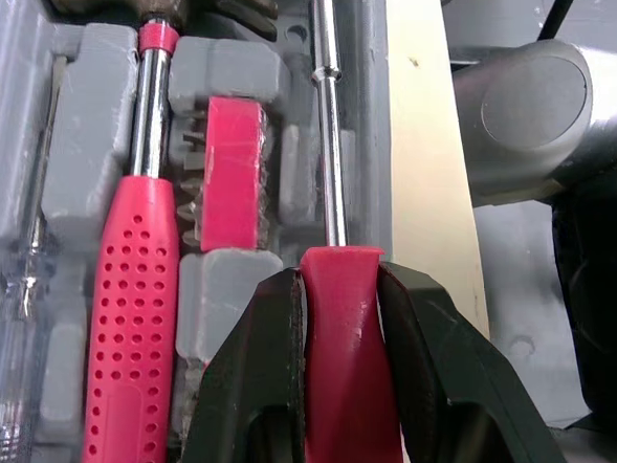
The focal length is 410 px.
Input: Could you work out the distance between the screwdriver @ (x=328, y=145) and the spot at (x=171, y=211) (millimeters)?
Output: 48 mm.
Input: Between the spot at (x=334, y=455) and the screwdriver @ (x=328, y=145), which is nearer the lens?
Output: The spot at (x=334, y=455).
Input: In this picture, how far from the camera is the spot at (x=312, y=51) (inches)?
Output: 4.9 in.
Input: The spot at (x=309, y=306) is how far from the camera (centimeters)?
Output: 8.9 cm.
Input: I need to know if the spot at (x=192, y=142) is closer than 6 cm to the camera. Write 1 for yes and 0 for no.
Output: 0
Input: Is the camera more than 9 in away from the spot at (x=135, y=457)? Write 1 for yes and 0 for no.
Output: 0
